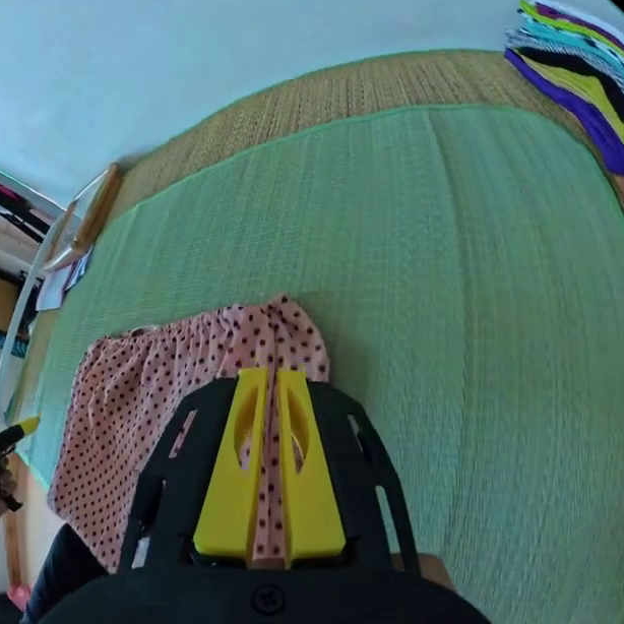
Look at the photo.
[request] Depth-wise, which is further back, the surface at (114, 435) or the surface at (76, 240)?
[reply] The surface at (76, 240)
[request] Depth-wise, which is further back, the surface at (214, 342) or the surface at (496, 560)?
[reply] The surface at (214, 342)
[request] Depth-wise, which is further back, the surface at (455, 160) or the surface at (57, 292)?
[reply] The surface at (57, 292)
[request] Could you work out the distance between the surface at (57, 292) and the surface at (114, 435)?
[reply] 90.2 cm
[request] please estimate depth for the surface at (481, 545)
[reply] 19.5 cm
